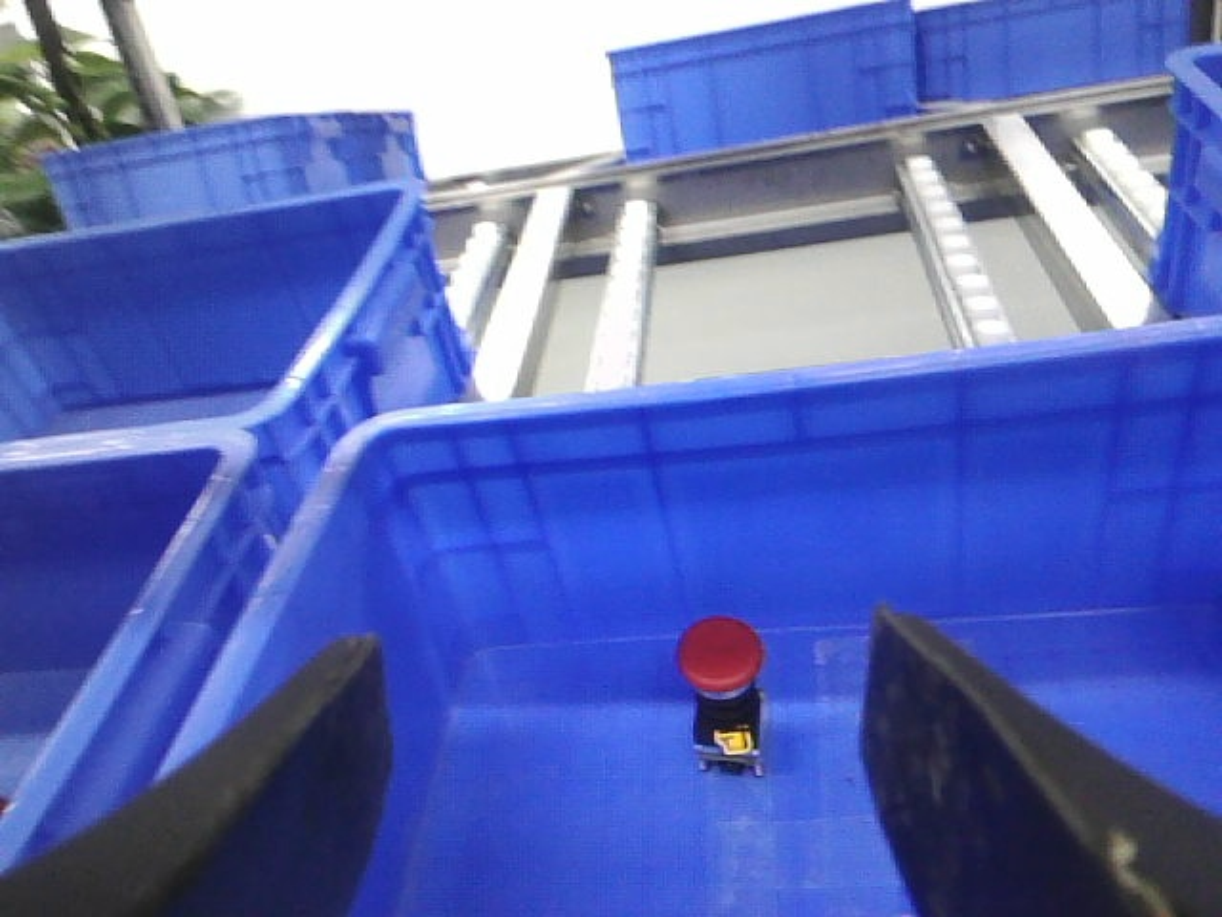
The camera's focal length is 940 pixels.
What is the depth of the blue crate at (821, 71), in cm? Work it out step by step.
Actual size ≈ 41.9 cm
Opposite edges: (619, 106), (913, 55)
Apparent size = √((913 - 619)² + (106 - 55)²) = 298 px
Distance from the camera = focal length · actual size / apparent size = 940 · 41.9 / 298 = 132.2 cm
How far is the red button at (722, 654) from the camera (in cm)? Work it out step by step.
Actual size ≈ 3.7 cm
Opposite edges: (678, 654), (762, 654)
Apparent size = 762 - 678 = 84 px
Distance from the camera = focal length · actual size / apparent size = 940 · 3.7 / 84 = 41.4 cm
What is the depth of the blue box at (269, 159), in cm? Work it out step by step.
Actual size ≈ 59.4 cm
Opposite edges: (54, 192), (412, 138)
Apparent size = √((412 - 54)² + (192 - 138)²) = 362 px
Distance from the camera = focal length · actual size / apparent size = 940 · 59.4 / 362 = 154.2 cm
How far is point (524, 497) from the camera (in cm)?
46.8
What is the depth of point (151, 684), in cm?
36.6
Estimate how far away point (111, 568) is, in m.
0.532
